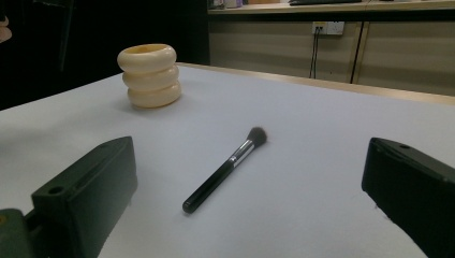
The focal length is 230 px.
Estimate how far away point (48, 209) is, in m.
0.05
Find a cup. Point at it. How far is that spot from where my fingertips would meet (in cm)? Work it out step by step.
Where the fingertips would meet: pixel (245, 142), depth ≈ 11.2 cm
Cup: pixel (149, 75), depth ≈ 39.7 cm
Forward = object depth - fingertip depth = 39.7 - 11.2 = 28.5 cm
Right of the fingertips ≈ -14.1 cm
Down from the fingertips ≈ -9.7 cm
Straight-line distance = √(forward² + right² + down²) = √(28.5² + (-14.1)² + (-9.7)²) = 33.2 cm
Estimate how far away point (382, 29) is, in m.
1.26
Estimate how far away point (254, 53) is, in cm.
168.4
